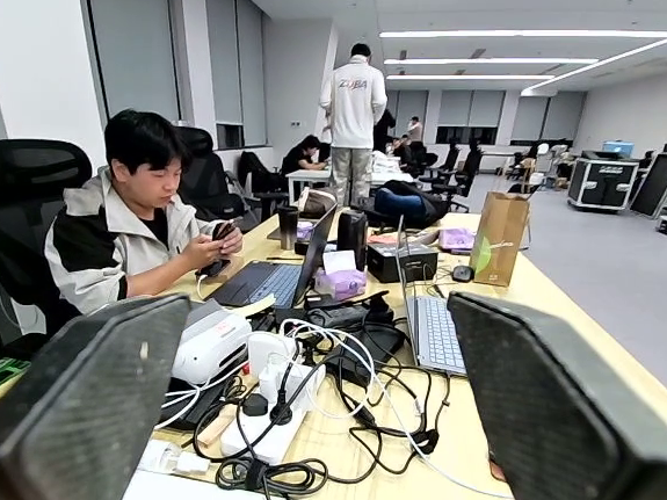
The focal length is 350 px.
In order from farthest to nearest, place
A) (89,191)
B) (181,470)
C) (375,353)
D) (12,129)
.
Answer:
(12,129), (89,191), (375,353), (181,470)

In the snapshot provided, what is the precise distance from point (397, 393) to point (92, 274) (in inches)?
30.44

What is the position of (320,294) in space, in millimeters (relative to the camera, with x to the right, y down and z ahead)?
(-35, 120, 947)

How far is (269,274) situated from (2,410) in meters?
1.067

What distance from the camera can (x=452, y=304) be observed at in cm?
9.4

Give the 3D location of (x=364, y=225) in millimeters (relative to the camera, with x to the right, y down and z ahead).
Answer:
(94, -72, 1078)

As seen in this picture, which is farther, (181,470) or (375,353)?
(375,353)

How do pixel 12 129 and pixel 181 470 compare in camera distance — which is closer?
pixel 181 470

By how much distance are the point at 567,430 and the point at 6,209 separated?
1383 mm

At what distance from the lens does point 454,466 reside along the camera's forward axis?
47.6 cm

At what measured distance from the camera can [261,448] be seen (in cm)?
45.3

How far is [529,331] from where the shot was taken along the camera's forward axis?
69mm

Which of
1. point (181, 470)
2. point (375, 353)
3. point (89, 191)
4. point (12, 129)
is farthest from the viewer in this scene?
point (12, 129)

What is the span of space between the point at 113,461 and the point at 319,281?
920 mm

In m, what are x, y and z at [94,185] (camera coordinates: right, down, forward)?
(-0.659, -0.178, 0.963)

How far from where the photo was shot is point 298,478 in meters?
0.436

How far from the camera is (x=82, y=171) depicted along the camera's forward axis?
119.7cm

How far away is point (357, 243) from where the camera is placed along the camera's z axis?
1.073m

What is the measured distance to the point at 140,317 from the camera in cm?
7.2

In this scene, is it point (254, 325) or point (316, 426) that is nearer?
point (316, 426)

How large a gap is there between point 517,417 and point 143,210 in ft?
3.717

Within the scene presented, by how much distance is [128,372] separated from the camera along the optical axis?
2.62 inches

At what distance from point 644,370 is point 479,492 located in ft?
1.721
